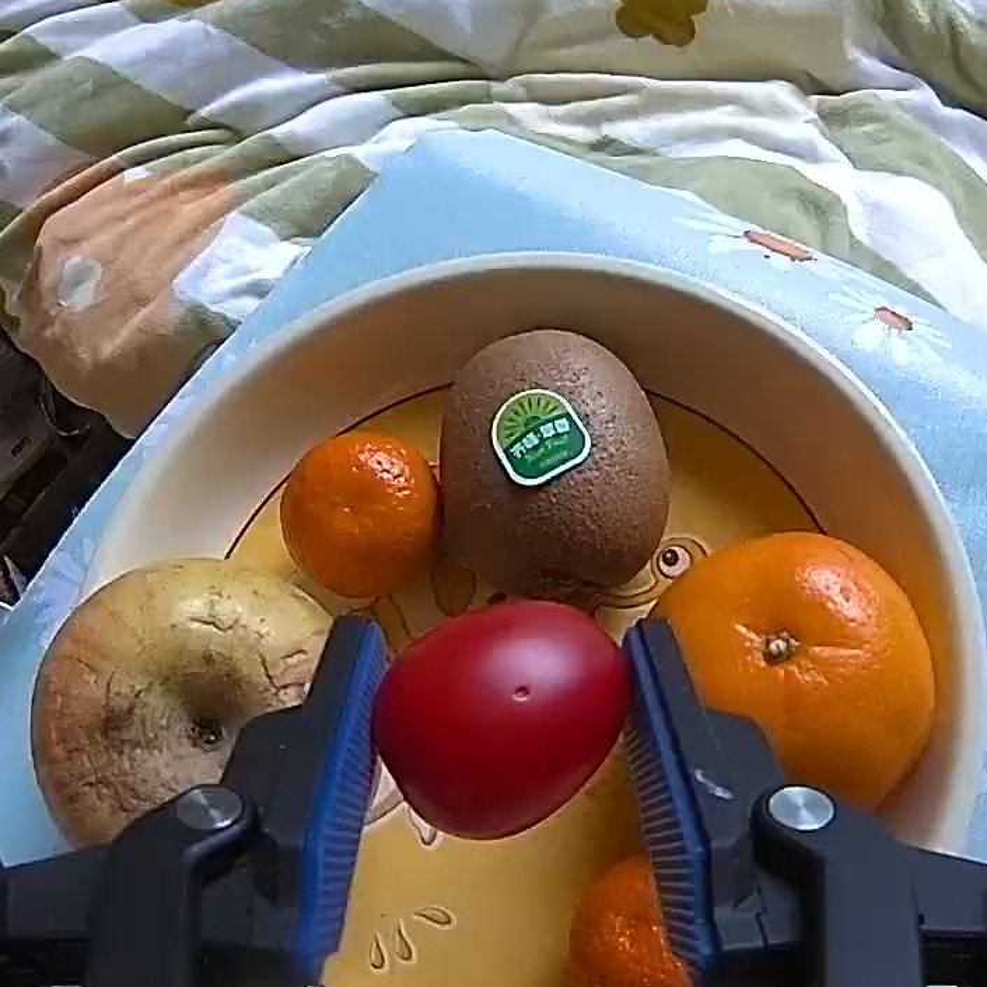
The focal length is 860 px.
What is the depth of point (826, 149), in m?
0.462
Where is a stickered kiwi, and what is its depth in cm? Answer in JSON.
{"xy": [555, 464], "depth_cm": 17.1}
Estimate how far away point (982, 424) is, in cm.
19.8
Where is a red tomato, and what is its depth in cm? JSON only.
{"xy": [503, 714], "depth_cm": 10.4}
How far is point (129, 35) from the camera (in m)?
0.632
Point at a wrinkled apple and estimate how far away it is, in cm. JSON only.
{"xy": [172, 693], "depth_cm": 14.2}
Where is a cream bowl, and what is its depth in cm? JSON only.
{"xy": [931, 508], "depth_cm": 15.6}
